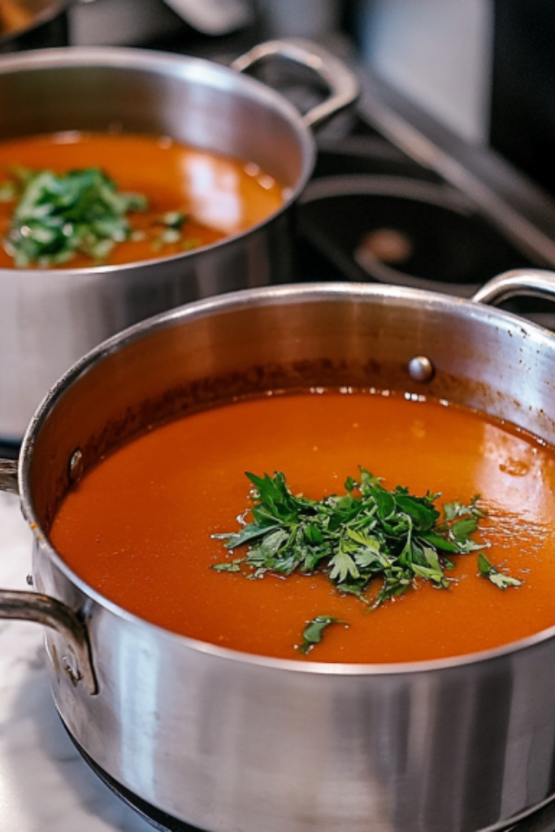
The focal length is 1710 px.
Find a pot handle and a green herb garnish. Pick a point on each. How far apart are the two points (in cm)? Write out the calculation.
Pot handle: pixel (313, 62), depth ~ 94.8 cm
Green herb garnish: pixel (354, 540), depth ~ 70.6 cm
Gap across the image ~ 24.7 cm
Depth gap = 94.8 - 70.6 = 24.2 cm
Straight-line distance = sqrt(gap across the image**2 + depth gap**2) = sqrt(24.7**2 + 24.2**2) = 34.6 cm
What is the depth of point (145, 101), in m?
1.046
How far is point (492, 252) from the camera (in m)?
0.989
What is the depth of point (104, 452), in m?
0.778
